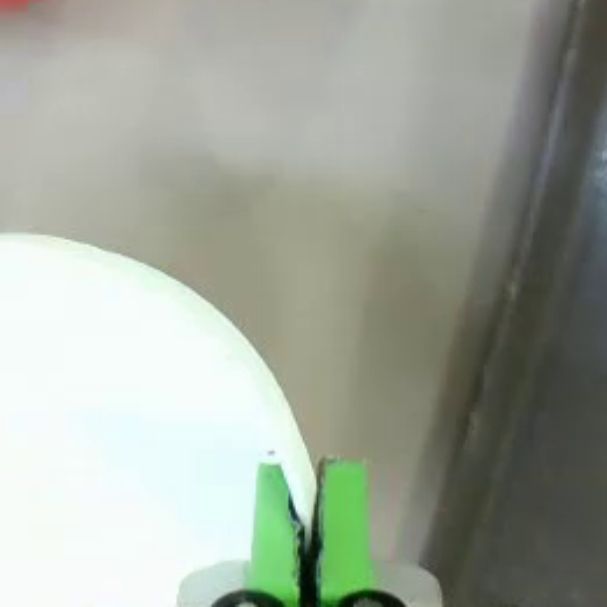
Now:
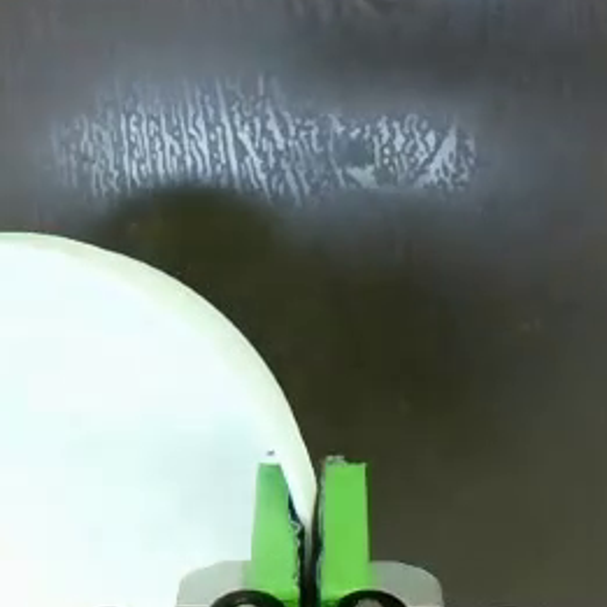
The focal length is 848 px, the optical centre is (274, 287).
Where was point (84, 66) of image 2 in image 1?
out of view
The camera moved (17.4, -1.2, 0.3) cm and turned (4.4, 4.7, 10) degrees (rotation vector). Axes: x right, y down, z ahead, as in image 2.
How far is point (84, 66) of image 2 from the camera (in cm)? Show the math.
Match in image 1: out of view, so can't triangulate
Depth by eye ≈ 22.4 cm
